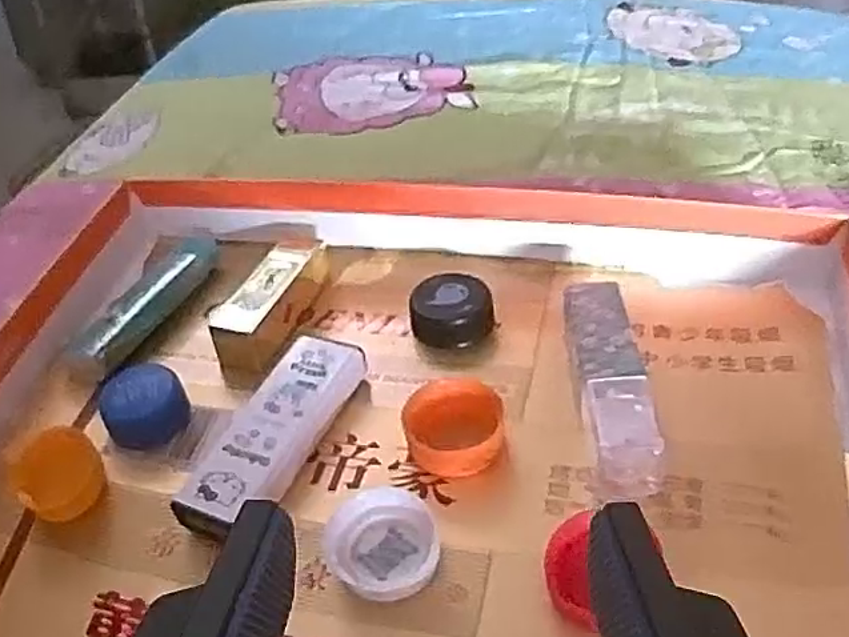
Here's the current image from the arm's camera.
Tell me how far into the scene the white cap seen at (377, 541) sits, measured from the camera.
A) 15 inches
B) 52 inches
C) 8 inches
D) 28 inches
C
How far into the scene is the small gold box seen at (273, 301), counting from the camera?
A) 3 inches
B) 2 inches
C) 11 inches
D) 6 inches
C
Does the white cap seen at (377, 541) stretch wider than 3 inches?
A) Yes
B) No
B
